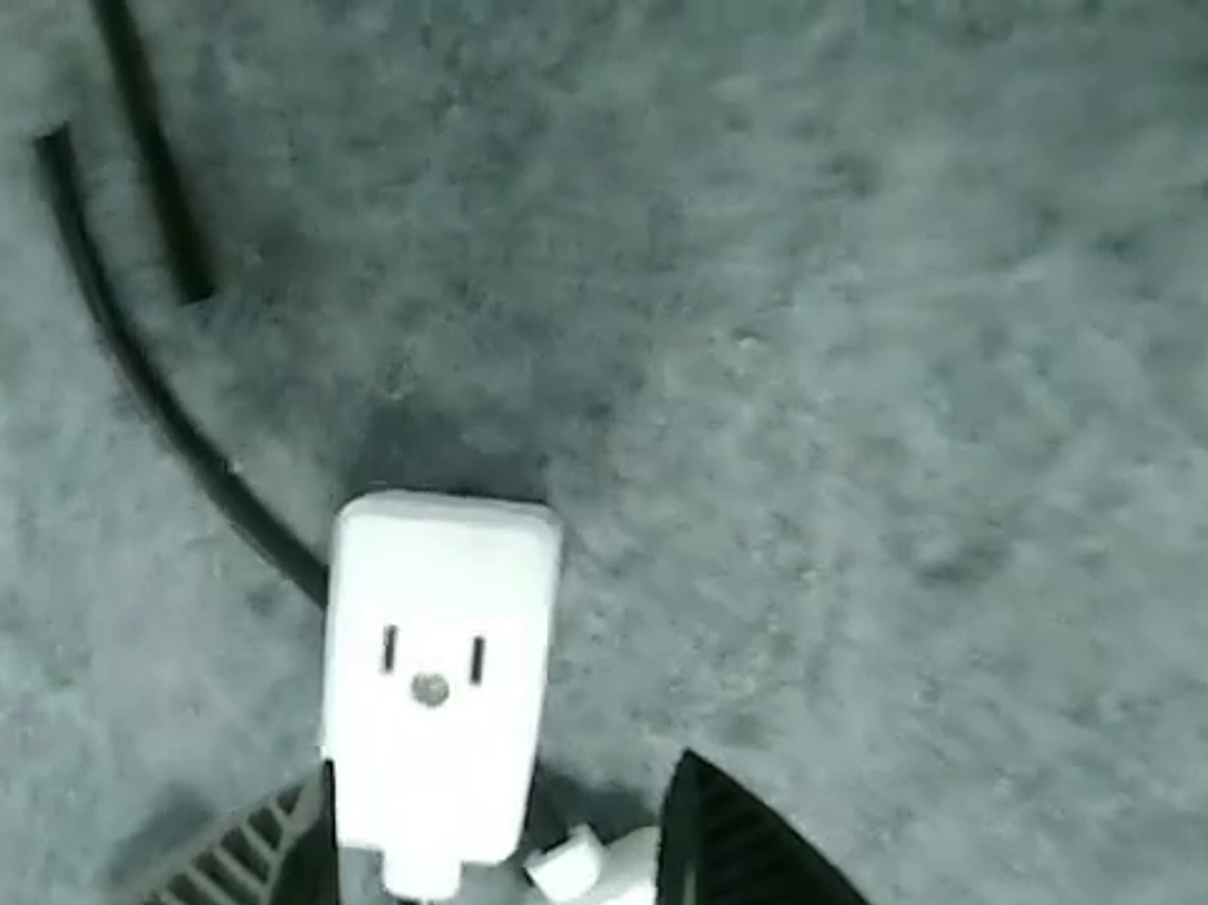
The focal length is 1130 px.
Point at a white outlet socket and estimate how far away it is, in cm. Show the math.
Location: (437, 661)
Opposite edges: (323, 687), (541, 709)
Size in the image = sqrt((541 - 323)^2 + (709 - 687)^2) = 219 px
Real size: about 3.2 cm
Distance from the camera = focal length * real size / size in the image = 1130 * 3.2 / 219 = 16.5 cm
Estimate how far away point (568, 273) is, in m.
0.15
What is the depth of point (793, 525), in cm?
16.2
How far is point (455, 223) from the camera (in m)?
0.15
